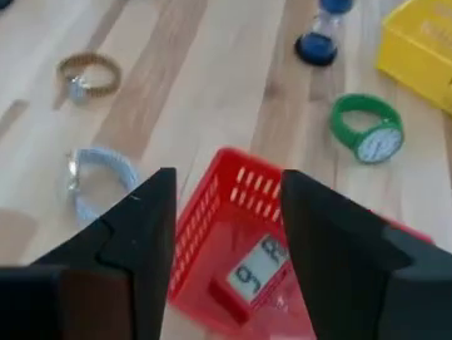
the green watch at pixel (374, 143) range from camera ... 34.4cm
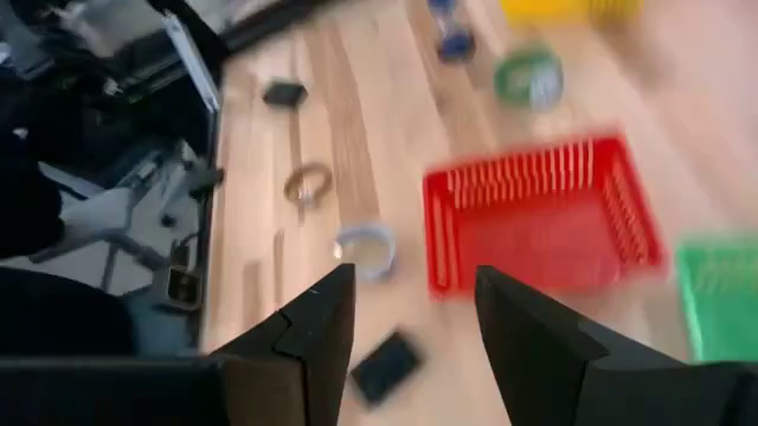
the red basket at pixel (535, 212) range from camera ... 33.5cm
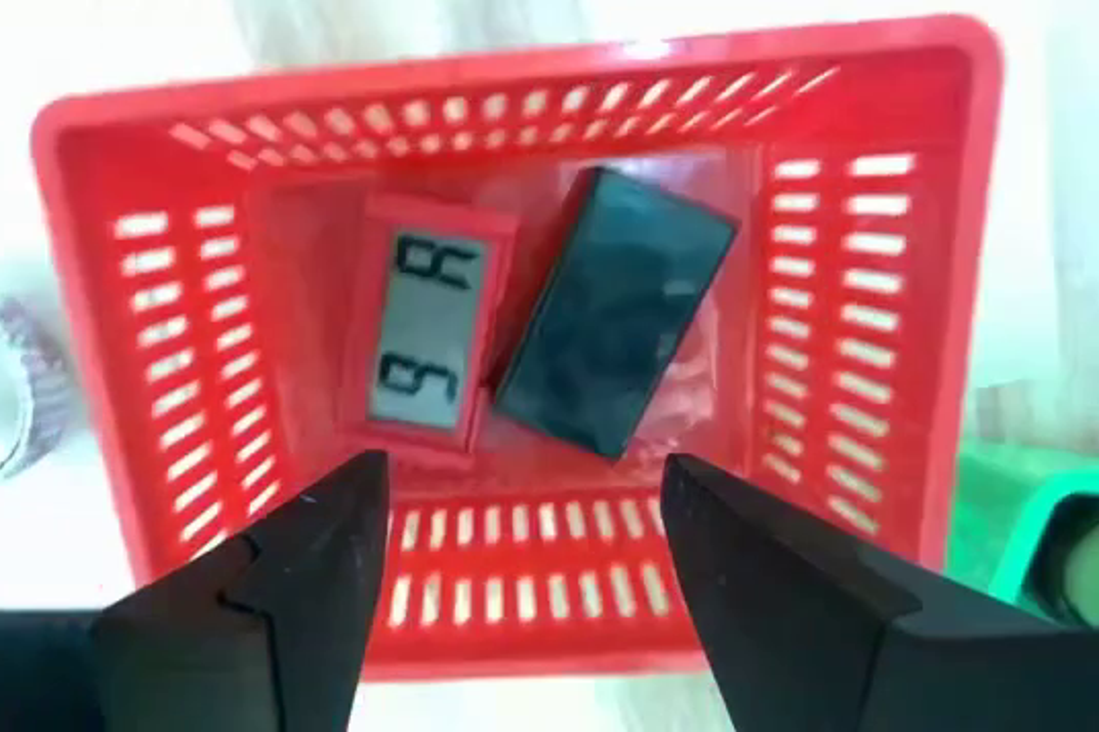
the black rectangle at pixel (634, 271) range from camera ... 14.6cm
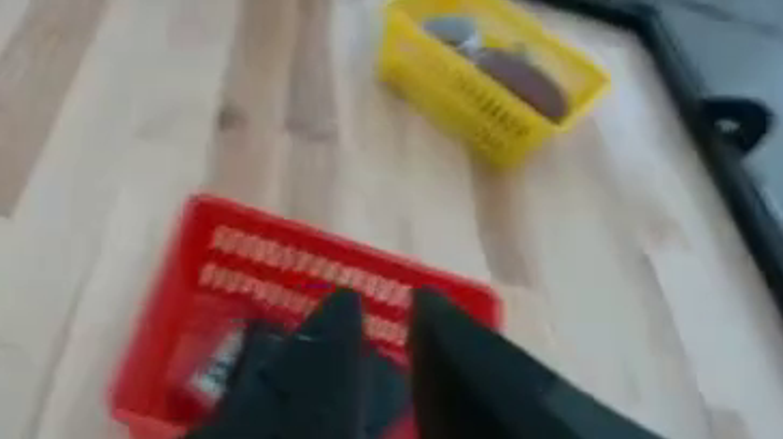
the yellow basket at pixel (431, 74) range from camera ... 48.4cm
